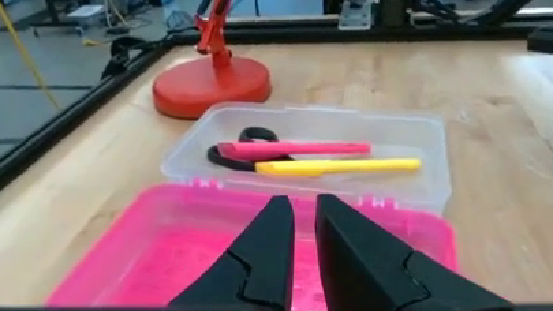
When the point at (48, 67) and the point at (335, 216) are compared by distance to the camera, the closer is the point at (335, 216).
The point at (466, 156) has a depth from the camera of 41.4 cm.
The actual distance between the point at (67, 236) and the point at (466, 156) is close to 35.6 cm.
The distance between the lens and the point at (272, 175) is 38.1 cm.
